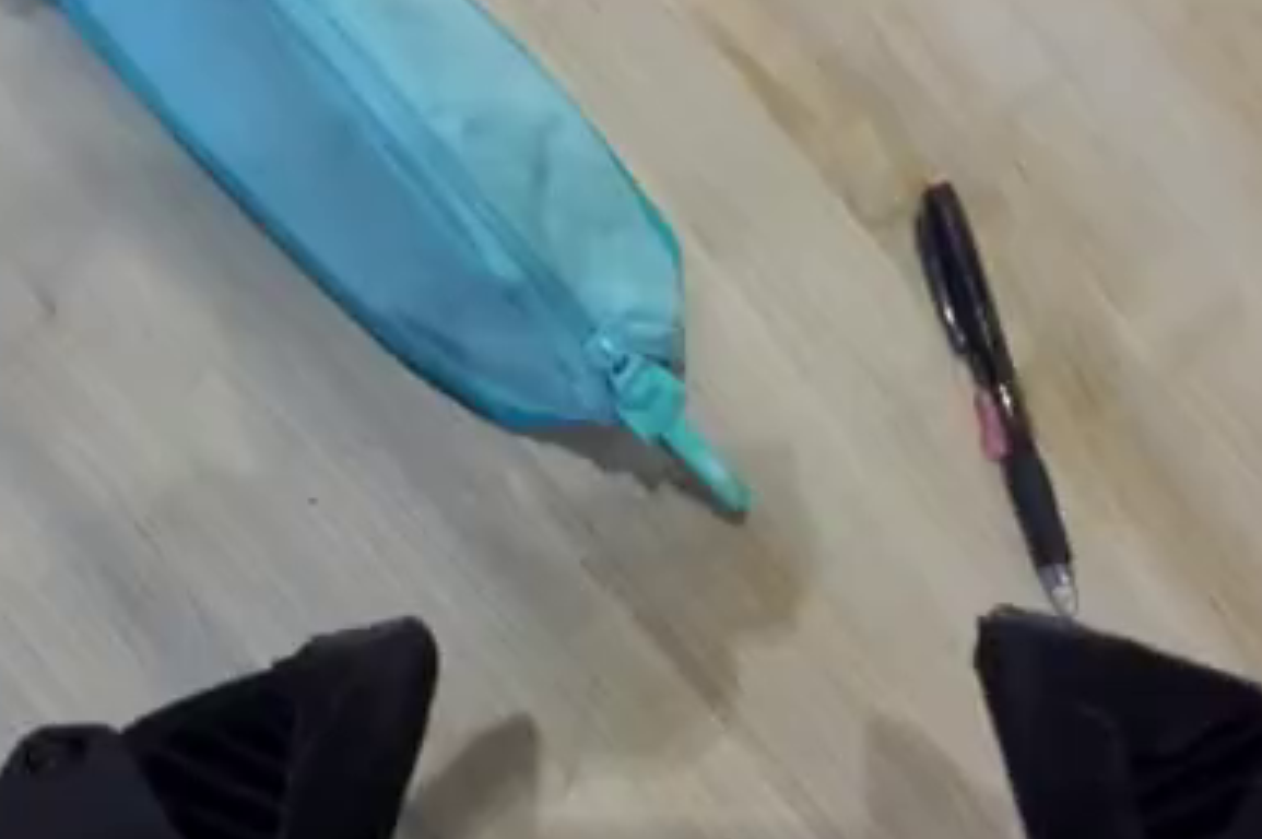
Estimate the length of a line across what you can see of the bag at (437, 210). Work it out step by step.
True size ≈ 8.3 cm
Opposite edges: (344, 304), (560, 88)
Size in pixels = √((560 − 344)² + (304 − 88)²) = 305 px
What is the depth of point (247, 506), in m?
0.35
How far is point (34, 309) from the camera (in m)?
0.34
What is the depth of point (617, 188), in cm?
32.7
